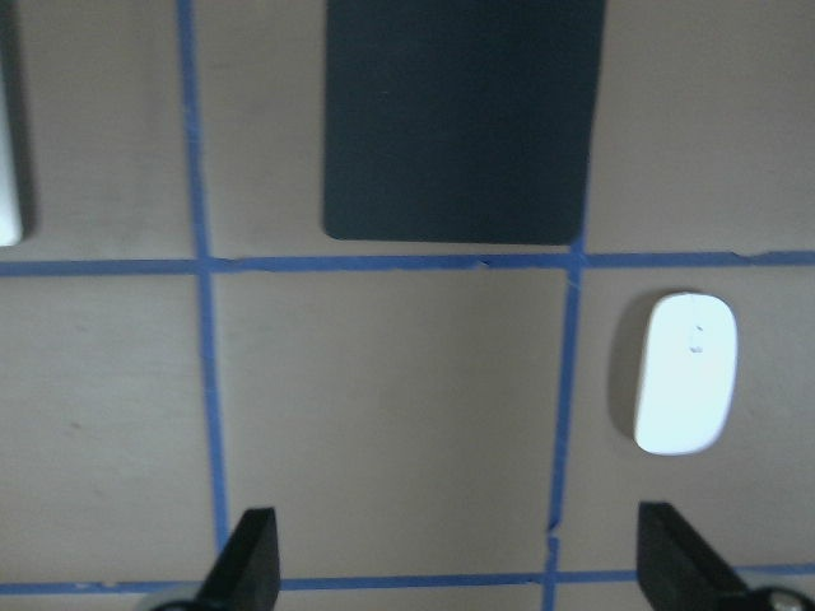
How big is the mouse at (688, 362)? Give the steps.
Real size: about 11.2 cm
Edges: (677, 455), (697, 293)
Size in the image = sqrt((697 - 677)^2 + (455 - 293)^2) = 163 px
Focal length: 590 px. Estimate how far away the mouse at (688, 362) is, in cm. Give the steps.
Distance = focal length * real size / size in the image = 590 * 11.2 / 163 = 40.5 cm
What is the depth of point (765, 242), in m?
0.381
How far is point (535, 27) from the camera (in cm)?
34.5
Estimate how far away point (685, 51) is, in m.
0.353
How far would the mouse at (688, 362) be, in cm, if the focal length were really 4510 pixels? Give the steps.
Distance = focal length * real size / size in the image = 4510 * 11.2 / 163 = 309.9 cm
